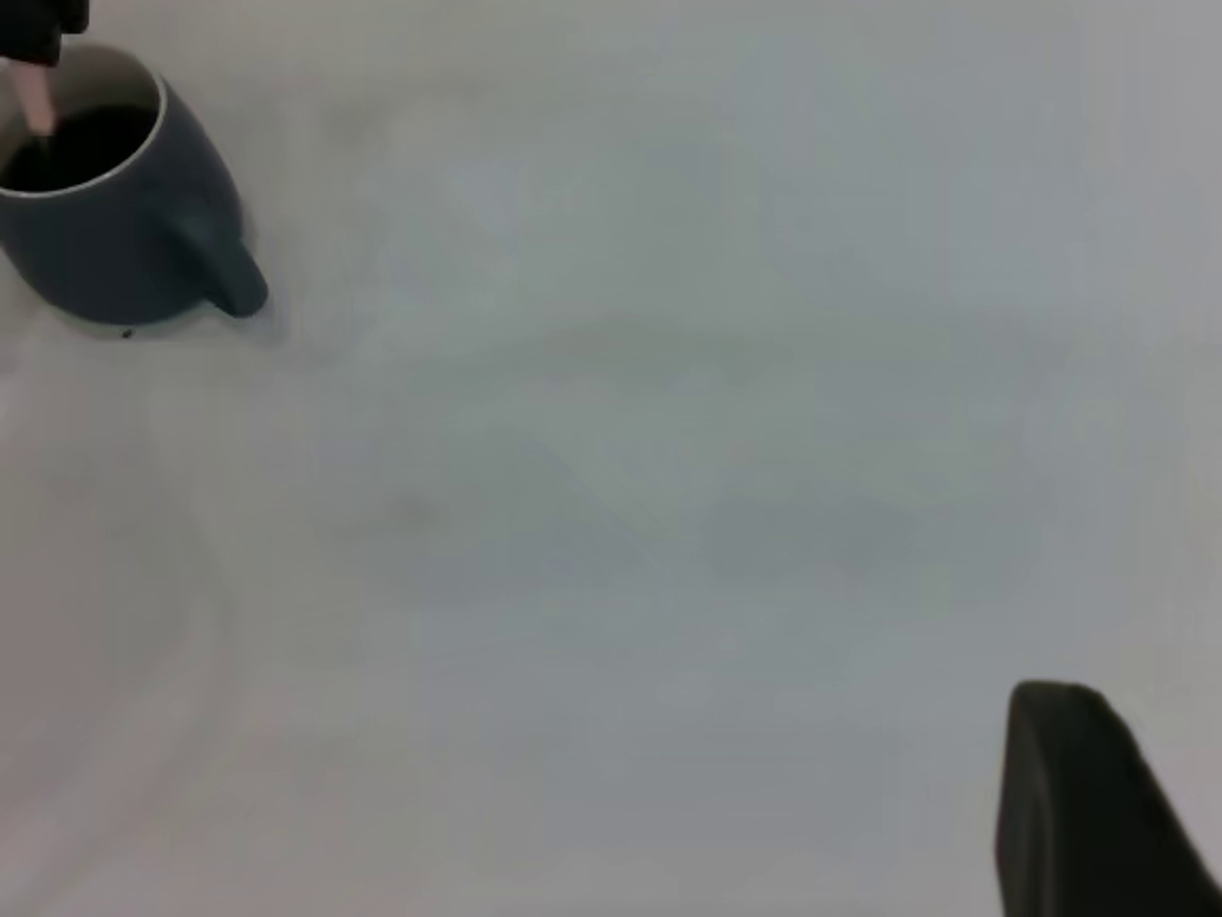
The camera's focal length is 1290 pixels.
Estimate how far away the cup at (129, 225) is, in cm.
52.3
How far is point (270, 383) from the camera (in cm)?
54.3
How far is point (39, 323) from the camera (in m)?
0.555
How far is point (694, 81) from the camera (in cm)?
63.2
